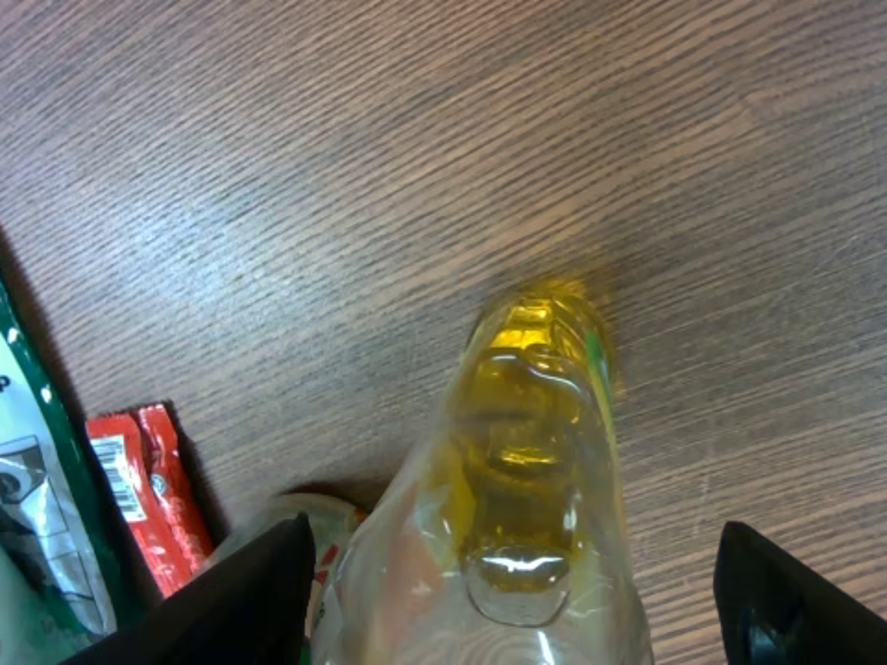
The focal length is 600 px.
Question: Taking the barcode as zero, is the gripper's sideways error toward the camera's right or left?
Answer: right

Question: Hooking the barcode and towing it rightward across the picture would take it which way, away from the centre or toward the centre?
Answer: toward the centre

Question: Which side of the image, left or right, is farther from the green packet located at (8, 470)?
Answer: right

